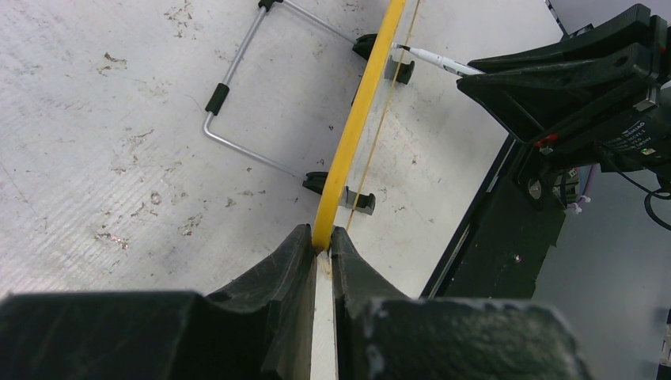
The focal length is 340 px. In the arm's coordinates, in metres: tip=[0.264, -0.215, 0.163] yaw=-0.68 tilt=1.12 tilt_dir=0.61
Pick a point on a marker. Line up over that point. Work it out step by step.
Marker: pixel (455, 67)
Spot straight below the gripper: (236, 240)
Gap right in the picture ~ 0.154 m
Gap up in the picture ~ 0.148 m
Picture right, in the arm's axes = (cos(yaw), sin(yaw)) = (cos(-0.68), sin(-0.68)) = (0.778, -0.629)
Picture up, in the arm's axes = (-sin(yaw), cos(yaw)) = (0.629, 0.778)
Move = gap right * picture right + gap up * picture up = 0.154 * (0.778, -0.629) + 0.148 * (0.629, 0.778) = (0.213, 0.018) m
Goal = tip + move = (0.264, -0.215) + (0.213, 0.018) = (0.477, -0.197) m
Distance to move = sqrt(0.213**2 + 0.018**2) = 0.214 m
Lined up before the move (within 0.02 m)? 0.214 >= 0.02, so no
